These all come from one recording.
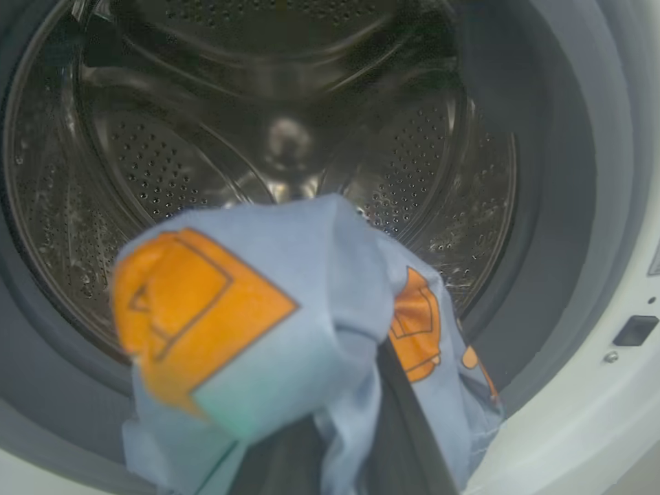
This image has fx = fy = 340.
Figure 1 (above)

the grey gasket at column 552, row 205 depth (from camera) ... 15.9 cm
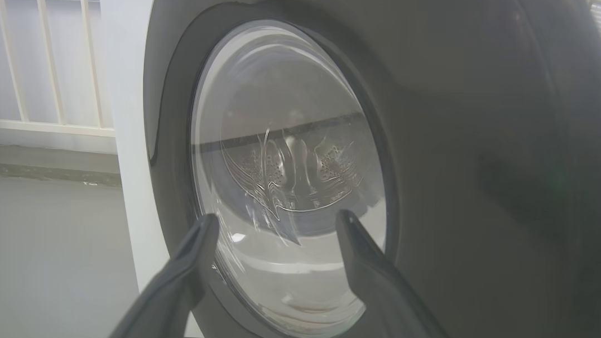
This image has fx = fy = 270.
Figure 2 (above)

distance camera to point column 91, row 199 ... 111.3 cm
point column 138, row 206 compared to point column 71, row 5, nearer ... point column 138, row 206
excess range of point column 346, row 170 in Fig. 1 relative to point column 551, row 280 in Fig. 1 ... 29.6 cm
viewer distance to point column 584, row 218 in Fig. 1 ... 14.6 cm
